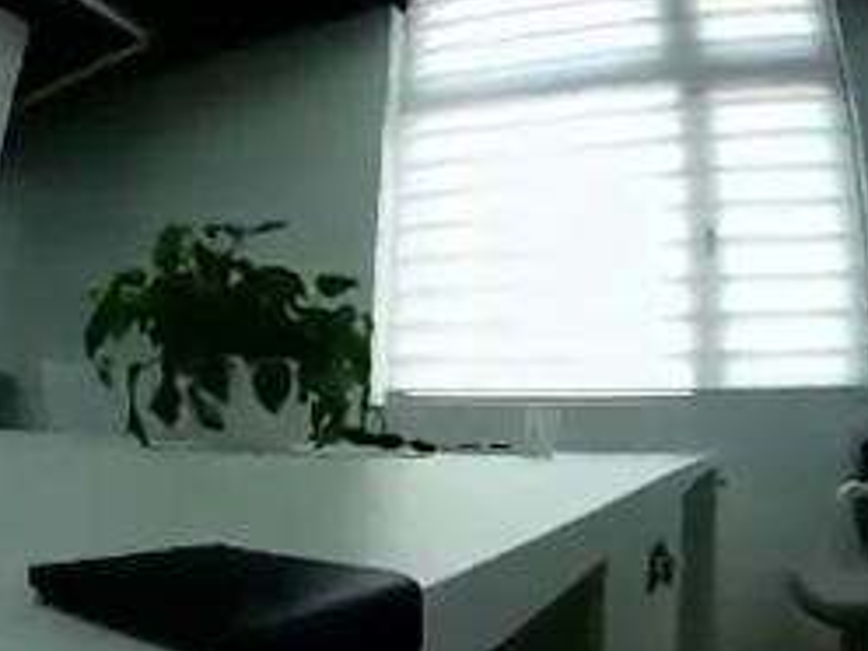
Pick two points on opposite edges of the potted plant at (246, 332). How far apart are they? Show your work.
Real size ≈ 40.4 cm
Edges: (85, 332), (369, 332)
Apparent size = 369 - 85 = 284 px
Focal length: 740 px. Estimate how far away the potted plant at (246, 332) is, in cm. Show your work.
Distance = focal length · real size / apparent size = 740 · 40.4 / 284 = 105.3 cm
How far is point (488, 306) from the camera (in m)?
2.692
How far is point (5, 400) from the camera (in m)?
3.578
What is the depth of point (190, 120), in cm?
338.5
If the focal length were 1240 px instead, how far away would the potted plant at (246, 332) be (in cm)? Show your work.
Distance = focal length · real size / apparent size = 1240 · 40.4 / 284 = 176.4 cm
